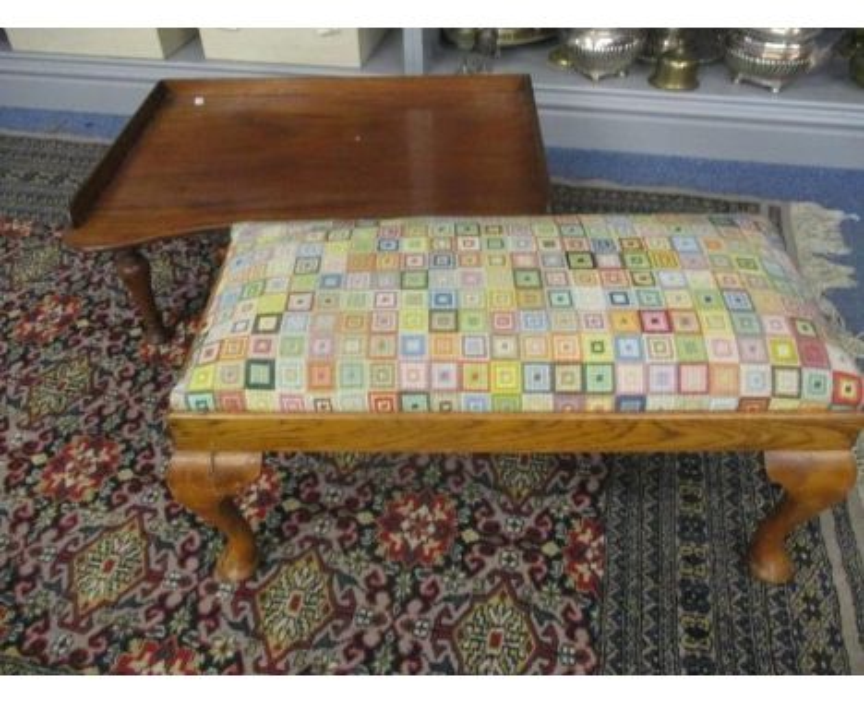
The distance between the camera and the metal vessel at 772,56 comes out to 7 ft.
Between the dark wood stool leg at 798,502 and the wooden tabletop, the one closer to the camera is the dark wood stool leg.
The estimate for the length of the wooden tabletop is 2 ft.
